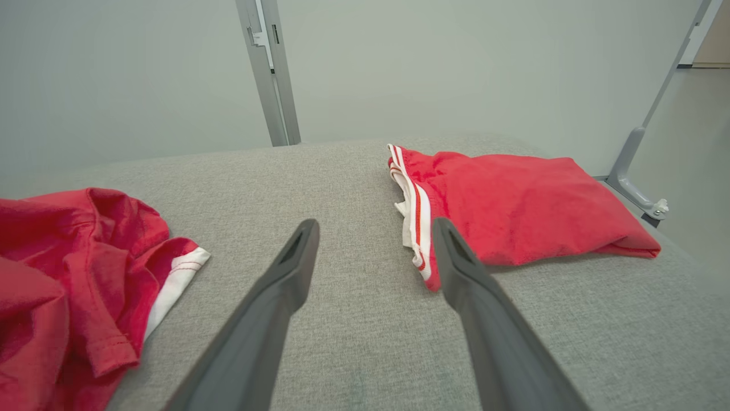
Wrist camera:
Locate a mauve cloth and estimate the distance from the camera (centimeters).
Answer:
can't see any mauve cloth
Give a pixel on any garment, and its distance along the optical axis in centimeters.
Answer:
x=74, y=269, 16 centimeters
